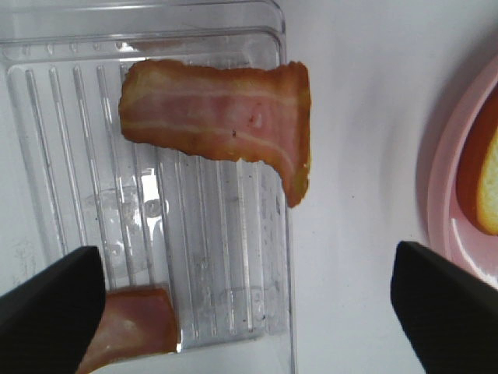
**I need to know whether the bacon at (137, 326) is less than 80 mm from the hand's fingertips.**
nope

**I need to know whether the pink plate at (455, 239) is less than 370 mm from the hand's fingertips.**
yep

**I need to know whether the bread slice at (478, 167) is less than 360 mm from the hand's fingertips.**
yep

